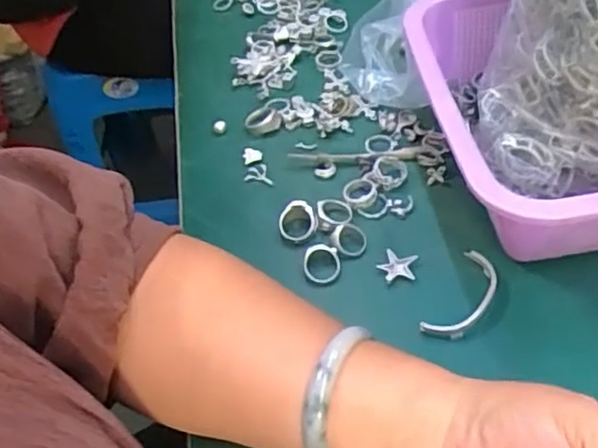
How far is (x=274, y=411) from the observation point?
0.927ft

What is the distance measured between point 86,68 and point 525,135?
2.560 ft

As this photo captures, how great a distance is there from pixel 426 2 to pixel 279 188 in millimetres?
165

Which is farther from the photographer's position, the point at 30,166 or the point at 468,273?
the point at 468,273

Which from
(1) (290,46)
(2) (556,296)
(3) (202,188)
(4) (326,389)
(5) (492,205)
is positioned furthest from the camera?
(1) (290,46)

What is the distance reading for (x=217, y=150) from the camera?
0.486 metres

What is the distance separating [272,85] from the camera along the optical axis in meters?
0.523

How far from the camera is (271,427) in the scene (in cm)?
28.8

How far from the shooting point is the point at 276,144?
0.477 m

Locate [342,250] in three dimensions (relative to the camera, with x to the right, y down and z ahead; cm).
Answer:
(2.7, 1.7, 40.3)

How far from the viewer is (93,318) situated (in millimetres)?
282

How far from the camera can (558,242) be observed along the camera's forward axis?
0.371 meters

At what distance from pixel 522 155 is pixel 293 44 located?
26.8 cm

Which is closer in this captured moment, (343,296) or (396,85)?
(343,296)

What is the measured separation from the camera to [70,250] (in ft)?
0.944

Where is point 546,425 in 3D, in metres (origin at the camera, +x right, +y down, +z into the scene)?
(0.088, 0.072, 0.226)

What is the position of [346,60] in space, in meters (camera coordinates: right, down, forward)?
(0.039, -0.136, 0.526)

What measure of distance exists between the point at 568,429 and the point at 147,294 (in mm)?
192

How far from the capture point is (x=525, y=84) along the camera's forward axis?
14.36 inches

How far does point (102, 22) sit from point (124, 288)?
716 mm

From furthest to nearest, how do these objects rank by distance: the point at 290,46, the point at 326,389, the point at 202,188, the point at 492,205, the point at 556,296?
the point at 290,46, the point at 202,188, the point at 556,296, the point at 492,205, the point at 326,389

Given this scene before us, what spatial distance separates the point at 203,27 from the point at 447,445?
0.462 m

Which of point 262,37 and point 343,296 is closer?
point 343,296
